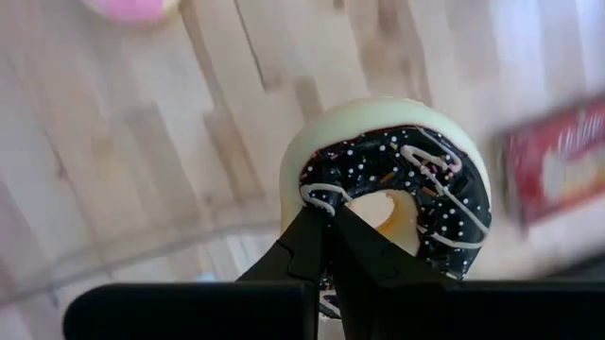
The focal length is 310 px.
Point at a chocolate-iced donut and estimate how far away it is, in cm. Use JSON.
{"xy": [383, 144], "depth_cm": 9.4}
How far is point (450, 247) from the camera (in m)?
0.103
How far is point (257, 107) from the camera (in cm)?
26.1
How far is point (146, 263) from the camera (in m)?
0.268
